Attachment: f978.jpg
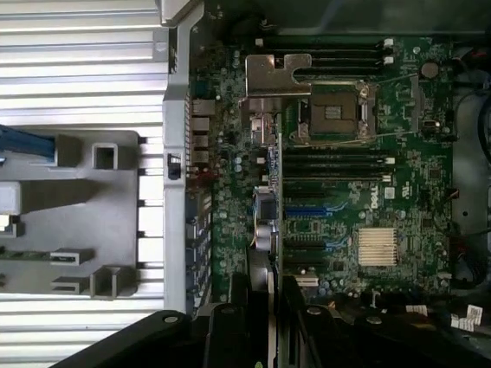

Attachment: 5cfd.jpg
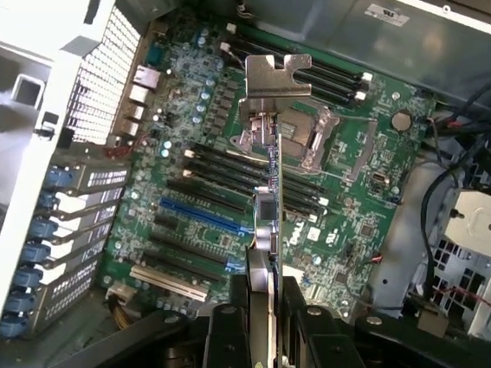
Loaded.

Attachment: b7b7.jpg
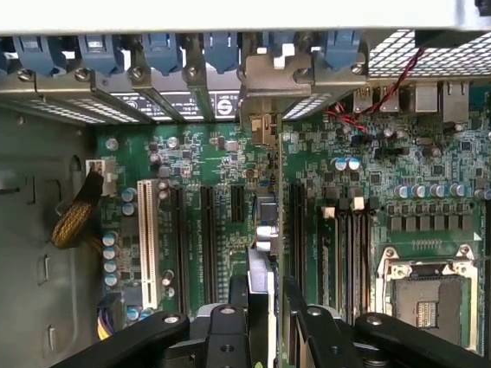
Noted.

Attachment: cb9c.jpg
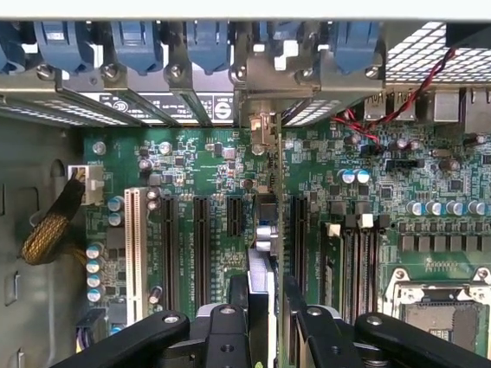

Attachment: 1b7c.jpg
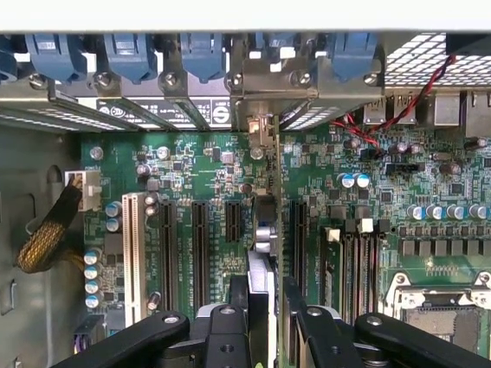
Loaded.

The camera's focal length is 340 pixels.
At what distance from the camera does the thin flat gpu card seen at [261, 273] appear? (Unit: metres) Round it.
~0.14 m
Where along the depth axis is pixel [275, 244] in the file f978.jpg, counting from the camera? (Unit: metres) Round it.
~0.14 m
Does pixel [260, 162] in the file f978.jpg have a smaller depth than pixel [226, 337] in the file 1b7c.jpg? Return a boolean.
false
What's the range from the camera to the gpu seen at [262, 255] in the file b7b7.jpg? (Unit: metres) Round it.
~0.15 m
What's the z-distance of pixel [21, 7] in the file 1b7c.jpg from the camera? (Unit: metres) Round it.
~0.06 m
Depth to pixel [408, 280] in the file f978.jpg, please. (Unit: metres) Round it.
~0.41 m
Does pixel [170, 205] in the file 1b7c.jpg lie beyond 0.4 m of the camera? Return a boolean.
false
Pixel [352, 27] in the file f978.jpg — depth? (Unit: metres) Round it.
~0.38 m
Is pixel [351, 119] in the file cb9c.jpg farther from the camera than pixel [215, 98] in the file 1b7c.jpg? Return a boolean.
true
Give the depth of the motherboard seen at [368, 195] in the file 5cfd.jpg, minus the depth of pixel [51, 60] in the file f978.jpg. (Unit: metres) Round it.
-0.06 m
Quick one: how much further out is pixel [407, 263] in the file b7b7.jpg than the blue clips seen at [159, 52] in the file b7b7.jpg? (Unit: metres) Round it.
~0.13 m
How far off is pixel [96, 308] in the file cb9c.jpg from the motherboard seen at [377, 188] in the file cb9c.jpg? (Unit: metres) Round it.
~0.20 m
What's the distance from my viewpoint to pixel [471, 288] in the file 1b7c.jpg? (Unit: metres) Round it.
~0.22 m
